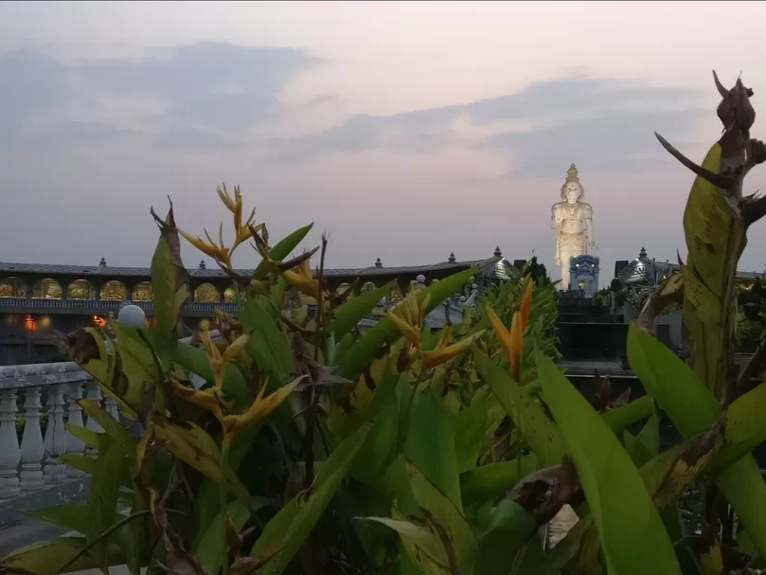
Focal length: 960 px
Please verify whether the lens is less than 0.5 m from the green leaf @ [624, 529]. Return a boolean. false
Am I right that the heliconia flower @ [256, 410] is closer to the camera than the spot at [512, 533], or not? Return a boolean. false
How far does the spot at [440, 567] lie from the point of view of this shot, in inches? Depth: 43.0 in.
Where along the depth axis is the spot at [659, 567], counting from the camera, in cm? Close to 108.4 cm.
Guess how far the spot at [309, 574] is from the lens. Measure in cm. Its depth is about 148.0 cm.
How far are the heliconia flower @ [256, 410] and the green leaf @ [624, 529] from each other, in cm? ~56.8 cm
